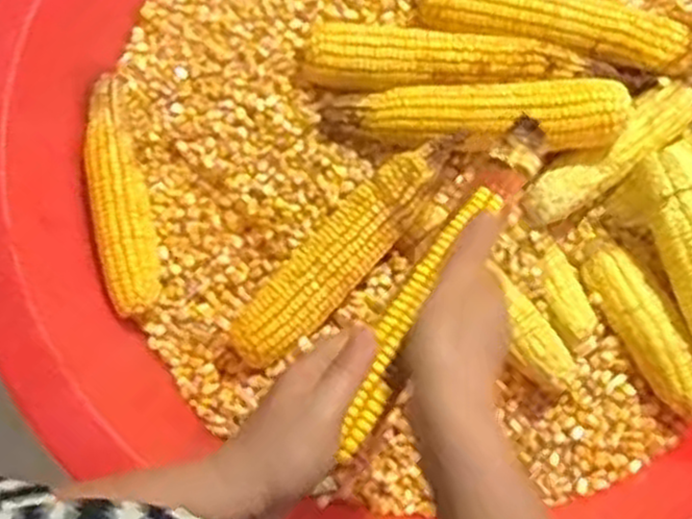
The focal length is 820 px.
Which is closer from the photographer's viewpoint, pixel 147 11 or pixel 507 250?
pixel 507 250

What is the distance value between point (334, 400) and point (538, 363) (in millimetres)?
249

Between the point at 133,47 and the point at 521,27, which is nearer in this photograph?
the point at 521,27

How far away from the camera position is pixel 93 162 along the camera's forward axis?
67.4 centimetres

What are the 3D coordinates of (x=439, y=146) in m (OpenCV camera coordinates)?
(0.071, -0.086, 0.620)

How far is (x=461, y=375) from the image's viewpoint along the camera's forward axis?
41.9cm

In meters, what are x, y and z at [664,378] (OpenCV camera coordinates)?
(0.243, 0.091, 0.617)

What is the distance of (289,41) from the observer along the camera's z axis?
27.35 inches

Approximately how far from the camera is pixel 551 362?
0.623 metres

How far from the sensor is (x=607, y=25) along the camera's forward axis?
0.649 meters

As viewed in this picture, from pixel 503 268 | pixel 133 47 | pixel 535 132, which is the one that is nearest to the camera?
pixel 535 132

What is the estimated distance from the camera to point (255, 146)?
689 millimetres

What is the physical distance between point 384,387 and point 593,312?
26.6 centimetres

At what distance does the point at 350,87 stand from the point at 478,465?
1.193 ft

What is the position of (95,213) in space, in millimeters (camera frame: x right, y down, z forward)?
(-202, -37, 670)

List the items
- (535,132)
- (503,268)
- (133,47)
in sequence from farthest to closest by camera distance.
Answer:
(133,47)
(503,268)
(535,132)

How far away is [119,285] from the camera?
0.657 metres

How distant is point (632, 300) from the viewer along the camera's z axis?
0.634 metres

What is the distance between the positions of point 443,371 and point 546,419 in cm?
25.9

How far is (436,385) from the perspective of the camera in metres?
0.421

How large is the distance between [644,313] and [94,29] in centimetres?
49.5

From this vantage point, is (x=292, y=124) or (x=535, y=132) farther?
(x=292, y=124)

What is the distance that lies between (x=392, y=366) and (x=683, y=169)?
30.5cm
